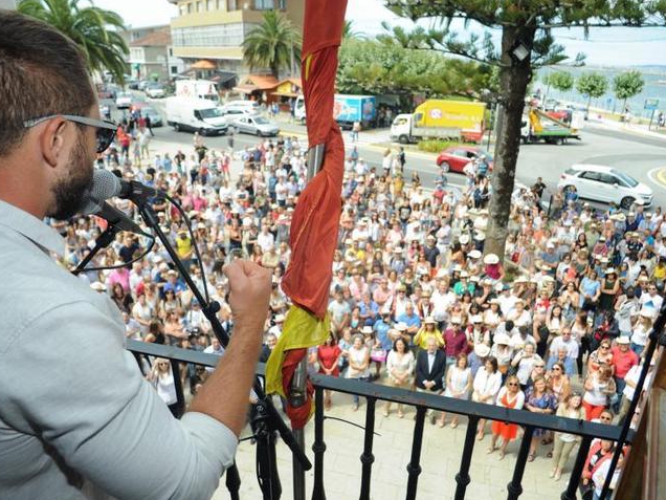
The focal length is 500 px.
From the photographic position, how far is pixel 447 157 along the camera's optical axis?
2083cm

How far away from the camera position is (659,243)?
10105mm

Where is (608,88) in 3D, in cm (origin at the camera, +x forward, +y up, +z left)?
(4688, 1533, -2627)

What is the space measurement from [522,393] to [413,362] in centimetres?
150

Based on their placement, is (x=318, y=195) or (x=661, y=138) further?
(x=661, y=138)

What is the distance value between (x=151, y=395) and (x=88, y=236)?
10.8 metres

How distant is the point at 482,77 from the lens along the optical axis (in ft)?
33.5

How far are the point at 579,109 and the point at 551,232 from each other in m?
49.3

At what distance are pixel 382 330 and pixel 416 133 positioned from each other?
70.6ft

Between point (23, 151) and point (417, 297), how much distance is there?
708 cm

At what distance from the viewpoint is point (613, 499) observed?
63.2 inches

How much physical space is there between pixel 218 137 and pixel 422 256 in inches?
863

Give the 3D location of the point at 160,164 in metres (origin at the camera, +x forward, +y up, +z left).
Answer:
(17.92, 3.03, 6.06)

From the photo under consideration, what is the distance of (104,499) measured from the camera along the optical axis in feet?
4.03

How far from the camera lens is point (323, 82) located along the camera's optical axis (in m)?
1.47

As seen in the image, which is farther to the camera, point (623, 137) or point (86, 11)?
point (623, 137)

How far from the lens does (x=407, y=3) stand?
8760mm

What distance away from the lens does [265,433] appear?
64.1 inches

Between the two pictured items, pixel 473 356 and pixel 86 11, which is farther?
pixel 86 11

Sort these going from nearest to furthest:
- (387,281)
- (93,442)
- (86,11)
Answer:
(93,442)
(387,281)
(86,11)

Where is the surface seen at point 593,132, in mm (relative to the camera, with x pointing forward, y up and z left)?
(35694, 8482, -18847)

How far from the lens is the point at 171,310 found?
7.52 m

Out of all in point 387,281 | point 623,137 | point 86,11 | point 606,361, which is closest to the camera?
point 606,361
